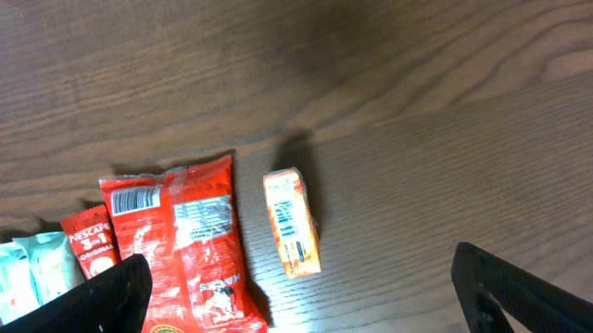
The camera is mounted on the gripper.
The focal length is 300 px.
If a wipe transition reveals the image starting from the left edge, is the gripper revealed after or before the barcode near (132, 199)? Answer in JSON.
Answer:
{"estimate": "after"}
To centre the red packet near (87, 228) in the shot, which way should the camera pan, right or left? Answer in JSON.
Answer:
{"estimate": "left"}
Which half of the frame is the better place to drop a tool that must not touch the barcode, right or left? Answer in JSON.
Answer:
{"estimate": "right"}
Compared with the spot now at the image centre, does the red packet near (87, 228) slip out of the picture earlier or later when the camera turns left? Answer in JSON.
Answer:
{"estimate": "later"}
